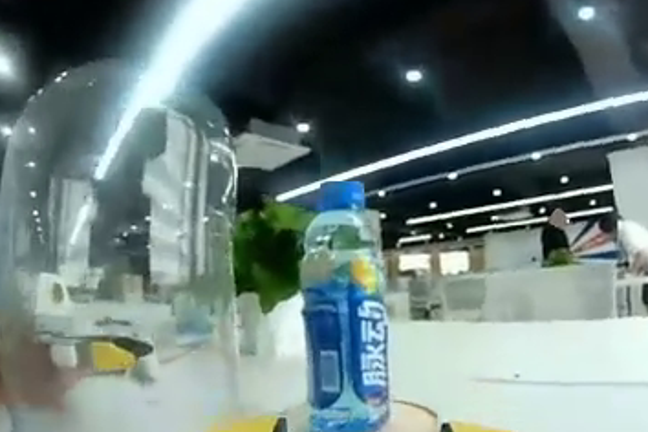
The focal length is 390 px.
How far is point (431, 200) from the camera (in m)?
5.434
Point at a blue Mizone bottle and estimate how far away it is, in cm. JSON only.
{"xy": [343, 284], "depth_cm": 28.8}
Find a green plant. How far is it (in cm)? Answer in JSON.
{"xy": [266, 235], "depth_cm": 69.0}
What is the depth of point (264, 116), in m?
3.735
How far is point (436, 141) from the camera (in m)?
4.264
